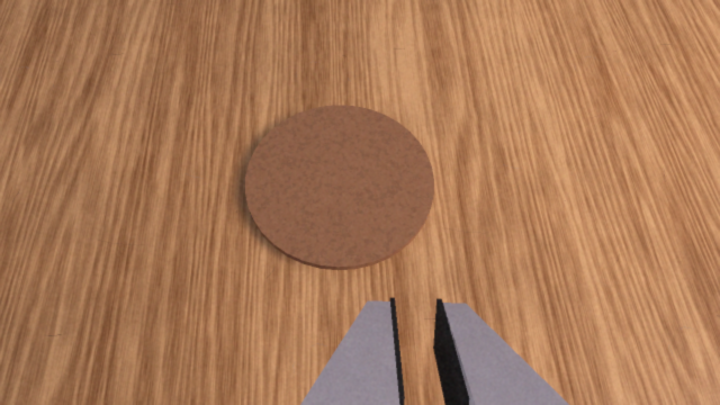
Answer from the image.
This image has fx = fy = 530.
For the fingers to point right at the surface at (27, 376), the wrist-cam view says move down.
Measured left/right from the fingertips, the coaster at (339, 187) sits 2.3 centimetres to the left.
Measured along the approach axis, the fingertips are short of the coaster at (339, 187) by 15.7 centimetres.
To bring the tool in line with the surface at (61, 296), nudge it left.
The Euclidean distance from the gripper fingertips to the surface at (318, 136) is 18.2 centimetres.
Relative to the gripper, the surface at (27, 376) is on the left.
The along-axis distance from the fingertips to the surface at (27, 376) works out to 9.1 centimetres.
